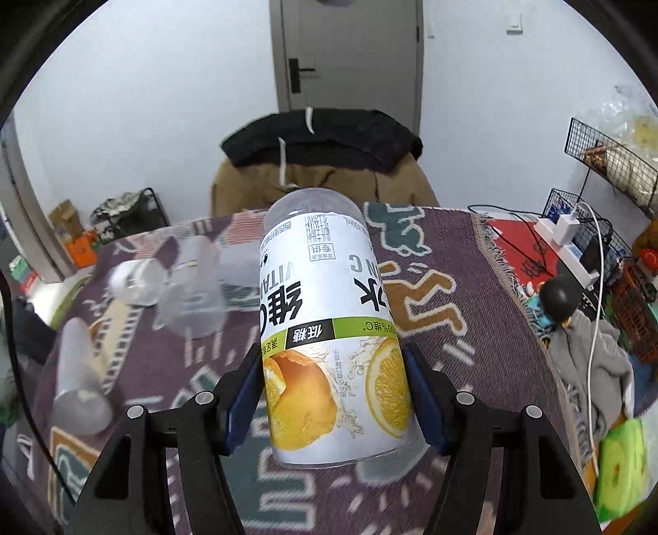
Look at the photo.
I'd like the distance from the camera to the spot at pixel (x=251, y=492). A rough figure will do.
17 centimeters

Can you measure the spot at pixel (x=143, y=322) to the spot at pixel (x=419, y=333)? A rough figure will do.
39 centimeters

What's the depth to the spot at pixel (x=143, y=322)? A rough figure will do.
30 centimeters

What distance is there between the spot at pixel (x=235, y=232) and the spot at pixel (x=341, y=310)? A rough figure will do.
36 centimeters

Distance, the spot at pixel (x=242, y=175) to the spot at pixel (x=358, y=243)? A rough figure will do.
56 centimeters

